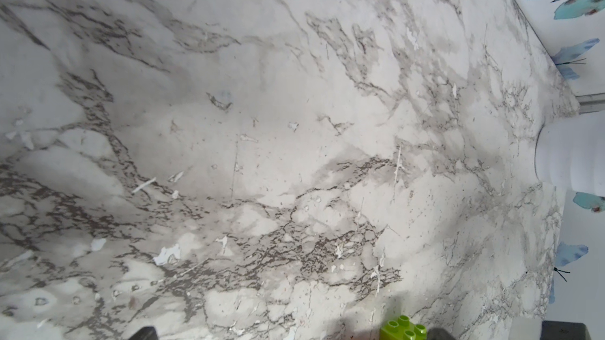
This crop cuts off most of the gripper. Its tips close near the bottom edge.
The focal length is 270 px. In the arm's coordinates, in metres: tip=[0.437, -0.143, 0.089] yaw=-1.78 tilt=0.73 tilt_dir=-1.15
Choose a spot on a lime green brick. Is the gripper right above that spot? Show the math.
Lime green brick: pixel (404, 337)
Going straight down, the gripper lands at: (212, 271)
Error right in the image ≈ 0.150 m
Error up in the image ≈ -0.076 m
Image right, in the arm's axes = (cos(yaw), sin(yaw)) = (cos(-1.78), sin(-1.78)) = (-0.208, -0.978)
Image up, in the arm's axes = (-sin(yaw), cos(yaw)) = (0.978, -0.208)
Move = error right × image right + error up × image up = 0.150 × (-0.208, -0.978) + (-0.076) × (0.978, -0.208) = (-0.106, -0.131) m
Goal = tip + move = (0.437, -0.143) + (-0.106, -0.131) = (0.331, -0.274) m
Distance to move = √((-0.106)² + (-0.131)²) = 0.169 m
Lined up (within 0.02 m)? 0.169 ≥ 0.02, so no
